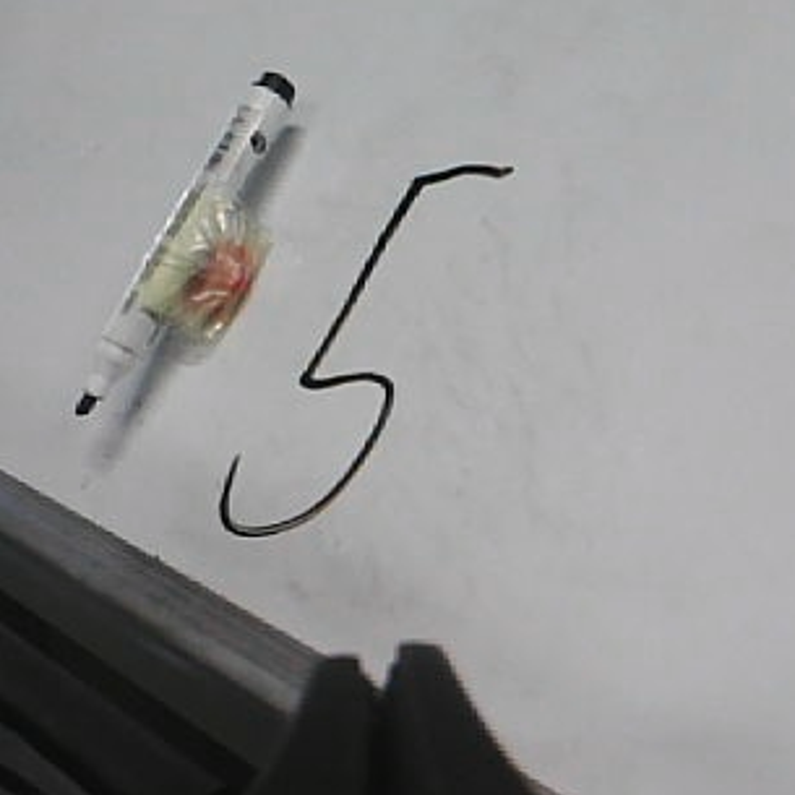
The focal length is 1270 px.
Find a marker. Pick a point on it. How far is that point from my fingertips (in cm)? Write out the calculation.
Where the fingertips would meet: pixel (390, 749), depth ≈ 11.7 cm
Marker: pixel (196, 274), depth ≈ 42.1 cm
Forward = object depth - fingertip depth = 42.1 - 11.7 = 30.4 cm
Right of the fingertips ≈ -6.2 cm
Down from the fingertips ≈ -7.4 cm
Total distance = √(forward² + right² + down²) = √(30.4² + (-6.2)² + (-7.4)²) = 31.9 cm
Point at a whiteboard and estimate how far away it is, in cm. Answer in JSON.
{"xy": [780, 483], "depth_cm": 29.3}
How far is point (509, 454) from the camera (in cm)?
34.1
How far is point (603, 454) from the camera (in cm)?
32.4
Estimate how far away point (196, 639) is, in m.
0.373
